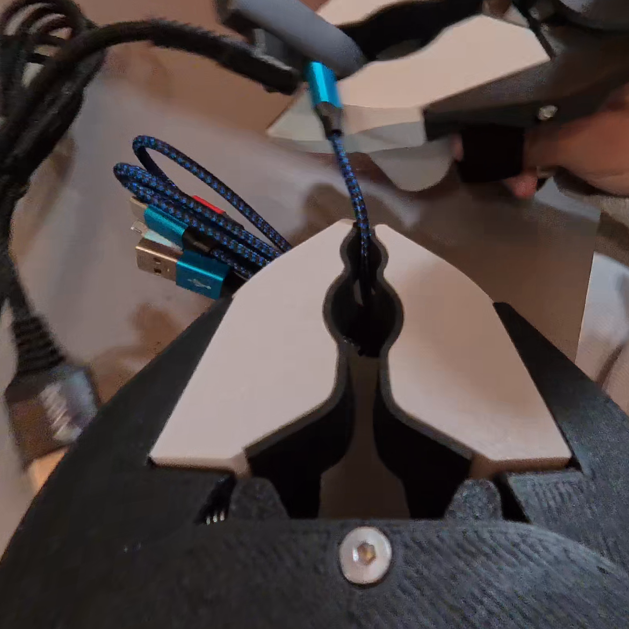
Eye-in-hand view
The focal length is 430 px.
Let me know the depth of the surface at (416, 495). I need it in inches. Answer in a sentence. Along the camera's viewing axis, the surface at (416, 495) is 6.6 inches out.
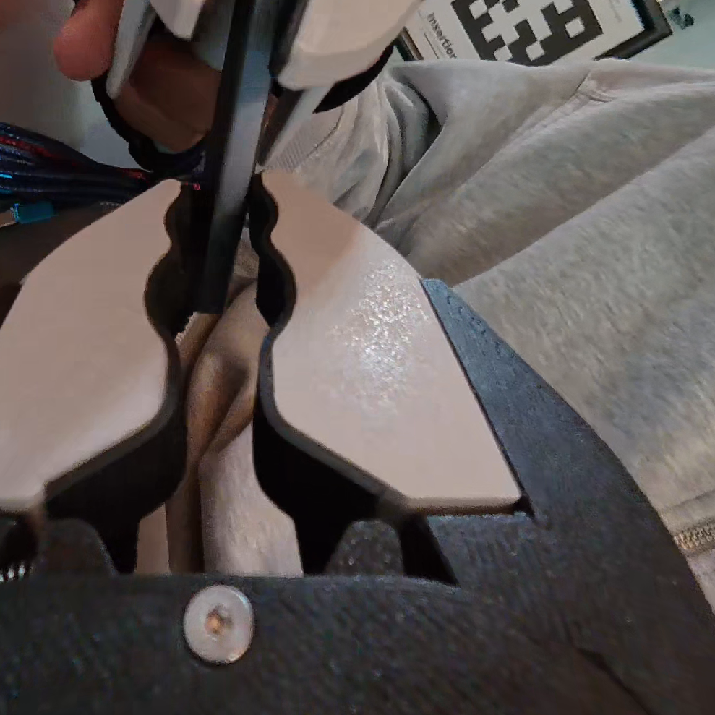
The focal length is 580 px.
Let me know the depth of the surface at (289, 483). I need it in inches. Answer in a sentence. Along the camera's viewing axis, the surface at (289, 483) is 3.1 inches out.
